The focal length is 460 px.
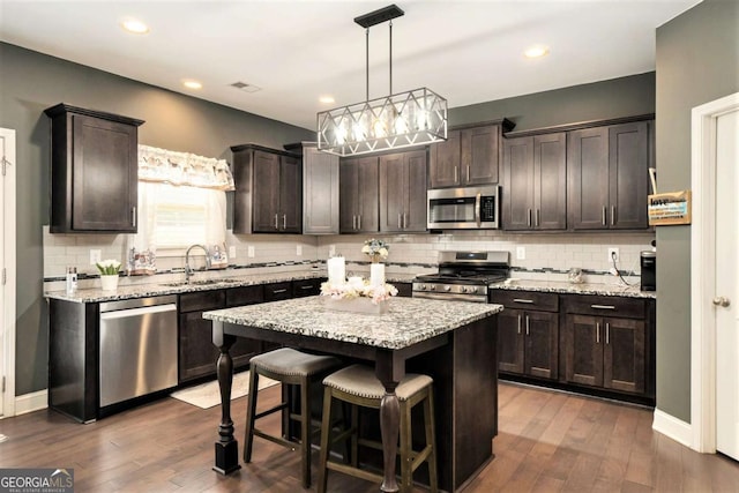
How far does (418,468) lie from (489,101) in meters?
3.83

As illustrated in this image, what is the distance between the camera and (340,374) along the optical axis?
2.39 metres

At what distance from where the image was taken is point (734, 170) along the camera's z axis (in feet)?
9.12

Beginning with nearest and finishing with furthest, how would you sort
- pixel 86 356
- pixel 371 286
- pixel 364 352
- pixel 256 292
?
1. pixel 364 352
2. pixel 371 286
3. pixel 86 356
4. pixel 256 292

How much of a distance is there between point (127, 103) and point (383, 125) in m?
2.70

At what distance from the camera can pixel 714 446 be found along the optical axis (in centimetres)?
289

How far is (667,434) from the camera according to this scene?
313 cm

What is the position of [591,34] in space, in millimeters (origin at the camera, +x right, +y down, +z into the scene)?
(1601, -1531, 3316)

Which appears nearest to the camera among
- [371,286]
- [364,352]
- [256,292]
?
[364,352]

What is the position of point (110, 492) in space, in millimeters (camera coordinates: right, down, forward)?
(-1362, 1292, 2418)

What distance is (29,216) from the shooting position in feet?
11.8

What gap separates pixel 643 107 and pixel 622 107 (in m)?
0.17

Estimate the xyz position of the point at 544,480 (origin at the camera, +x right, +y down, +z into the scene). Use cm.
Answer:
(96, 129, 254)

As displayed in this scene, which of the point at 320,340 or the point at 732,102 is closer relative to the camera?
the point at 320,340

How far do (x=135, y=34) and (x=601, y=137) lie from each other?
12.6 ft

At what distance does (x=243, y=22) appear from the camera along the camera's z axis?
3.17 m

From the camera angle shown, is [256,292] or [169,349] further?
[256,292]

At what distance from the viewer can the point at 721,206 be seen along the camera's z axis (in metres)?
2.85

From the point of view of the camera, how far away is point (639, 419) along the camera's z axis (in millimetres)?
3426

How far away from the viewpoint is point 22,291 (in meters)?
3.54

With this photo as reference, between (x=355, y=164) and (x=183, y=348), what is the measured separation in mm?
2924

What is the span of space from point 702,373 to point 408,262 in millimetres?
3226
